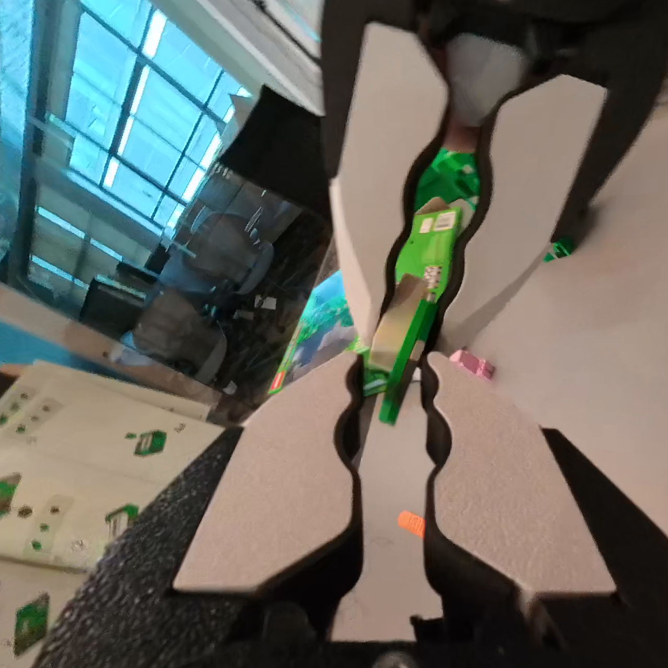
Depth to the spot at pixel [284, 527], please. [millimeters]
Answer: 70
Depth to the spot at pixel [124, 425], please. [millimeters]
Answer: 451
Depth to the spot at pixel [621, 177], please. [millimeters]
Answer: 397
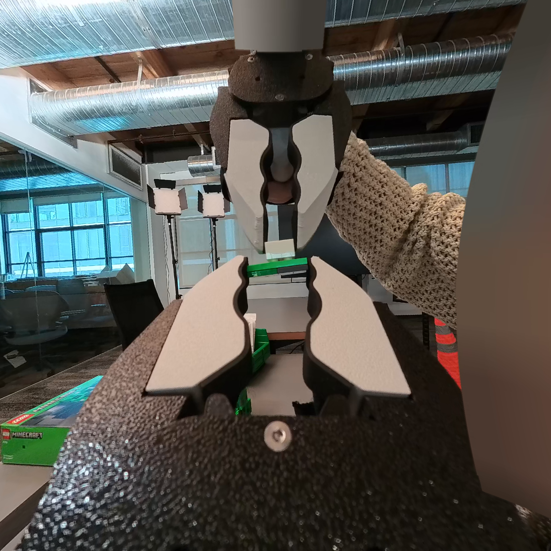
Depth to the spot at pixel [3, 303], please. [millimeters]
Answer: 2643
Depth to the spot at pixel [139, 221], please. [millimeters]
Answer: 4270
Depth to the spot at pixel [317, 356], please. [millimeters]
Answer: 71
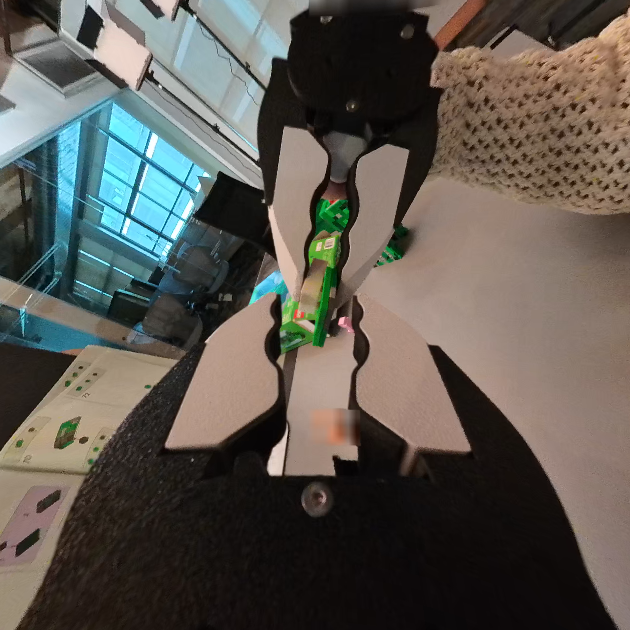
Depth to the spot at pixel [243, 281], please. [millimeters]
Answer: 3772
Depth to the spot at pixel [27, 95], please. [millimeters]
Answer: 2489
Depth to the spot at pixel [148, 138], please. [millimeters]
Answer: 4084
